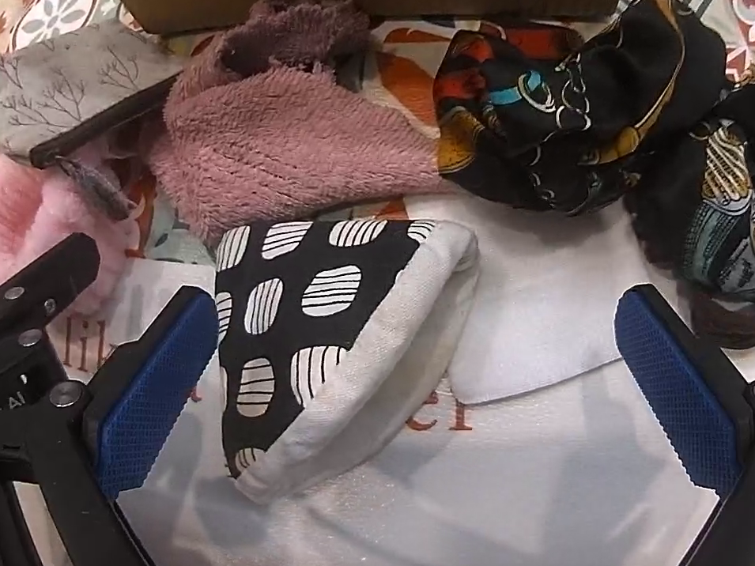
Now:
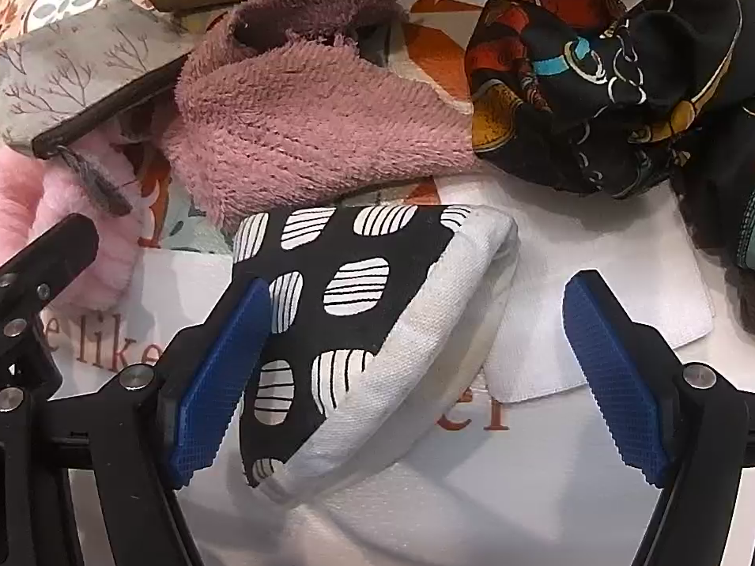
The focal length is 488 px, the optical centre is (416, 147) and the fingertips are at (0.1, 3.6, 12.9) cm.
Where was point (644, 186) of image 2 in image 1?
[596, 204]
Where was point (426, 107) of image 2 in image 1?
[396, 132]
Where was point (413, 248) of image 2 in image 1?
[383, 257]
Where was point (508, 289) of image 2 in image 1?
[470, 299]
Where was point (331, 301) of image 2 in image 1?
[308, 303]
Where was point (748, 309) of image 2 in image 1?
[697, 318]
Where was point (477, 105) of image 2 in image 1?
[443, 130]
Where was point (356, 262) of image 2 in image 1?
[331, 270]
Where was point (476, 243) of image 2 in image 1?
[439, 254]
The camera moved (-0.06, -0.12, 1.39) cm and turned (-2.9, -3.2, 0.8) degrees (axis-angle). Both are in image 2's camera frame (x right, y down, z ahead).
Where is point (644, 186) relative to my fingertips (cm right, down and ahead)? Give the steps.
Same point in image 1: (596, 204)
Lens distortion: too large to triangulate
Estimated depth ~ 13.3 cm
Right of the camera ~ 6.8 cm
Down from the camera ~ 1.1 cm
Offset = (right, down, depth) - fingertips = (6.8, 1.1, 13.3) - (0.1, 3.6, 12.9) = (6.7, -2.5, 0.4) cm
If I closed now, would that point be between the fingertips? no
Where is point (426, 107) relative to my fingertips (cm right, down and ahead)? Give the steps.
Same point in image 1: (396, 132)
Lens distortion: small
Corrected for the turn = (396, 132) rotated by (2.9, 3.2, -0.8) degrees = (423, 107)
Shift in x = 423 - 426 = -3 px, too small to triangulate
Estimated depth ~ 15.9 cm
Right of the camera = (x - centre x) * depth / focal length = (426 - 416) * 15.9 / 488 = 0.3 cm
Down from the camera = (y - centre y) * depth / focal length = (107 - 147) * 15.9 / 488 = -1.3 cm
Offset = (right, down, depth) - fingertips = (0.3, -1.3, 15.9) - (0.1, 3.6, 12.9) = (0.2, -4.9, 3.0) cm
If I closed now, would that point be between the fingertips? no
